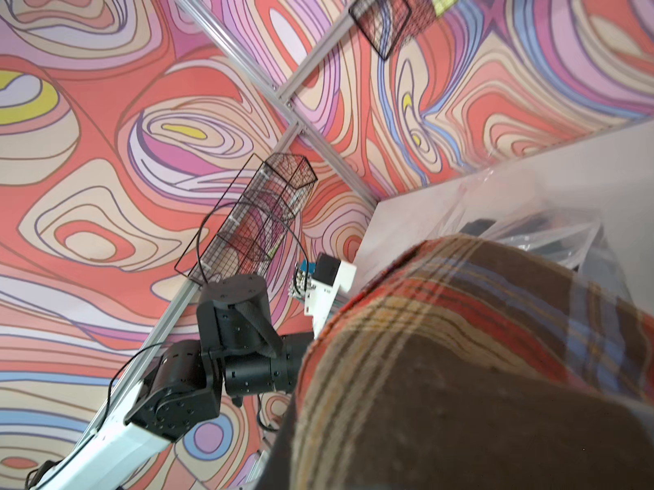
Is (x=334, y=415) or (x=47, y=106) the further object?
(x=47, y=106)

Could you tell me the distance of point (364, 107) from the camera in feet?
2.46

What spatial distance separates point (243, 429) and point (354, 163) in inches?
31.46

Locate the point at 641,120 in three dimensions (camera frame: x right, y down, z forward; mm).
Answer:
(557, -206, 485)

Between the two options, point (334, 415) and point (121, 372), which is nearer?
point (334, 415)

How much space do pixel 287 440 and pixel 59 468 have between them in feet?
1.25

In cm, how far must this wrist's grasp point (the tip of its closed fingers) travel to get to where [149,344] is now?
64.2

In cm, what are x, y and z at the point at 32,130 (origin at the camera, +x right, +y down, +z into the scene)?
(-57.4, -20.9, 53.2)

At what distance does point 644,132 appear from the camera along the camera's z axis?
47.0 cm

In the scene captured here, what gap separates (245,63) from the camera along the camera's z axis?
0.78 meters

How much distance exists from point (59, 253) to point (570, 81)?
1011mm

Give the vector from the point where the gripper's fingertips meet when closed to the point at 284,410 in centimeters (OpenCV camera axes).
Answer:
(-12.0, 38.0, 67.2)

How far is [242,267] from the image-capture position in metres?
0.71

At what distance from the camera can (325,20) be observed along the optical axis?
0.62 meters

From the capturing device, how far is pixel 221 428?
67.3 centimetres

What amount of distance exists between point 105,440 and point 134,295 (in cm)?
40.0

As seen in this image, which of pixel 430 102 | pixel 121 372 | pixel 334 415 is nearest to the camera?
pixel 334 415

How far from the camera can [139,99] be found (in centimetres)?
63.8

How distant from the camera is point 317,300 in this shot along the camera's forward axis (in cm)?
31.0

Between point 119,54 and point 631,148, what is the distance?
1039 millimetres

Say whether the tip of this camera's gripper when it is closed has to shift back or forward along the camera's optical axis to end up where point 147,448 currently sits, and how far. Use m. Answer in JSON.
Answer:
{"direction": "forward", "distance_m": 0.173}

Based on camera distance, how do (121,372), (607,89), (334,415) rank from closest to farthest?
(334,415), (607,89), (121,372)

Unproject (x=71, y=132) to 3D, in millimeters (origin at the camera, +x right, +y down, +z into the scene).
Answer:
(-526, -216, 565)

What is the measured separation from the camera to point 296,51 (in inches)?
28.13

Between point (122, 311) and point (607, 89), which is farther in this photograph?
point (122, 311)

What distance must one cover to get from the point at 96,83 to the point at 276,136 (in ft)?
1.37

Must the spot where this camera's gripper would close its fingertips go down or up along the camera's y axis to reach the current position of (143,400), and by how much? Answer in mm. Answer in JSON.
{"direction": "down", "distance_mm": 86}
